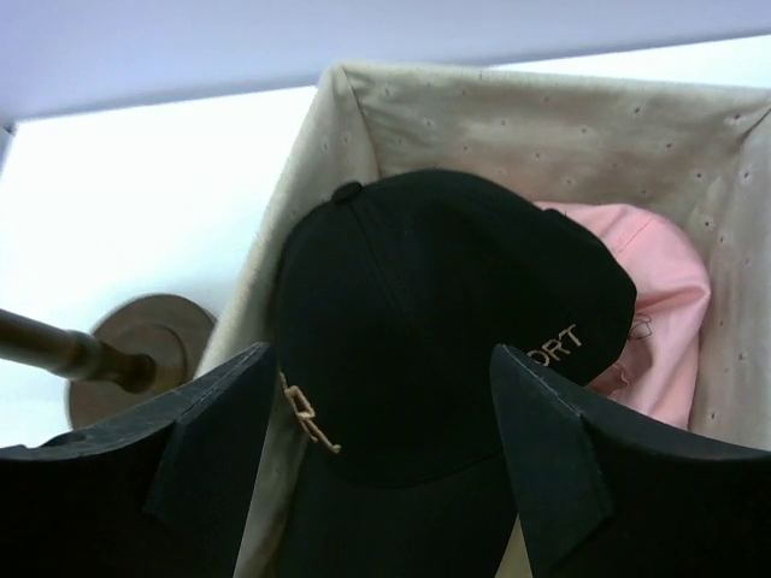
(1) To drag the pink bucket hat away from the little top button at 346,192, should I pull it rightward in the picture?
Solution: Yes.
(2) If x were measured rightward from the left edge, which of the pink bucket hat and the image centre would have the higher x, the centre or the object?
Solution: The object.
